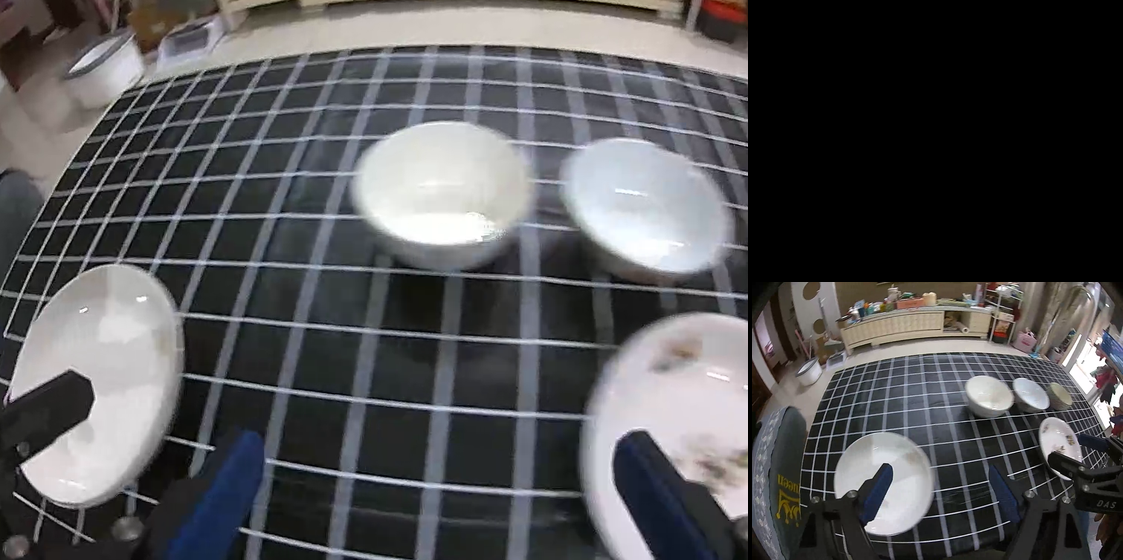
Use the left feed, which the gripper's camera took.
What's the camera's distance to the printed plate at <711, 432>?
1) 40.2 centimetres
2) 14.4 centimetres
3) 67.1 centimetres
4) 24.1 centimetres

4)

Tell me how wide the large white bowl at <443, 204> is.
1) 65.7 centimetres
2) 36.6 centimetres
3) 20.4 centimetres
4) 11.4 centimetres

4)

